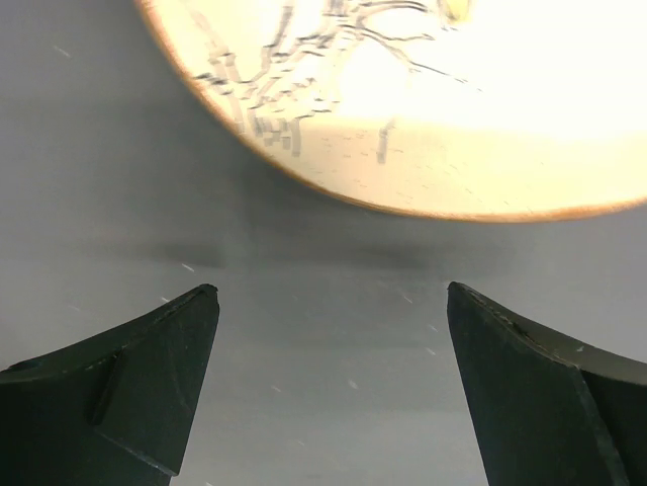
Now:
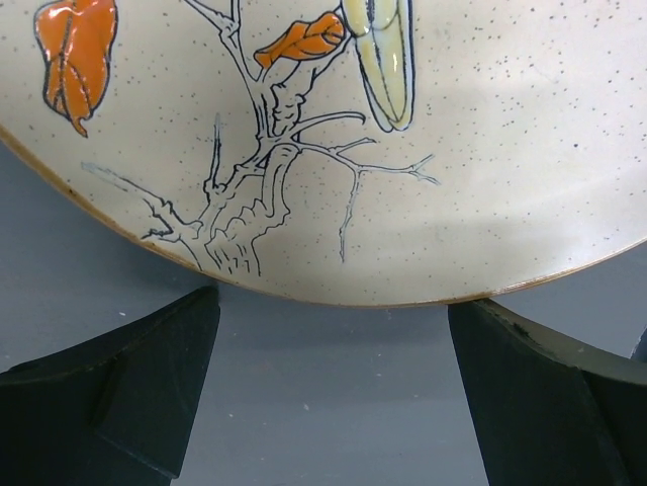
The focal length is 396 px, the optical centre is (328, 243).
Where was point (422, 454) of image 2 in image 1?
[466, 449]
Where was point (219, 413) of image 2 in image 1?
[267, 385]
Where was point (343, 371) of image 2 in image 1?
[395, 344]
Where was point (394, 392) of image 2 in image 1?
[444, 372]
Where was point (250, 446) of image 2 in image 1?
[292, 425]
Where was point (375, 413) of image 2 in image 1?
[422, 396]
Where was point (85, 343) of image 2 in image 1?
on the gripper
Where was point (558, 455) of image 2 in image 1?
on the gripper
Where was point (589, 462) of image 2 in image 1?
on the gripper
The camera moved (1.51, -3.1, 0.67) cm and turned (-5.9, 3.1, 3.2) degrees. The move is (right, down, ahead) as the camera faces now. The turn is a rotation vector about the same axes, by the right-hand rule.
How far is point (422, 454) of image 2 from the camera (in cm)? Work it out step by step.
Same point in image 1: (466, 449)
Lens distortion: small
Corrected for the turn = (466, 449) rotated by (5.9, -3.1, -3.2) degrees = (446, 390)
Shift in y = 390 − 454 = -64 px
Pixels from centre = 390 − 243 = 147 px
Depth = (focal length × move down − pixels from centre × move ahead) ÷ shift = (396 × (-3.1) − 147 × 0.67) ÷ (-64) = (-1227.6 − 98.49) ÷ (-64) = -1326.09 ÷ (-64) = 20.7 cm
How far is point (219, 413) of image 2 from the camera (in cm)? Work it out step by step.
Same point in image 1: (267, 385)
Lens distortion: small
Corrected for the turn = (267, 385) rotated by (5.9, -3.1, -3.2) degrees = (254, 345)
Shift in y = 345 − 413 = -68 px
Pixels from centre = 345 − 243 = 102 px
Depth = (focal length × move down − pixels from centre × move ahead) ÷ shift = (396 × (-3.1) − 102 × 0.67) ÷ (-68) = (-1227.6 − 68.34) ÷ (-68) = -1295.94 ÷ (-68) = 19.1 cm
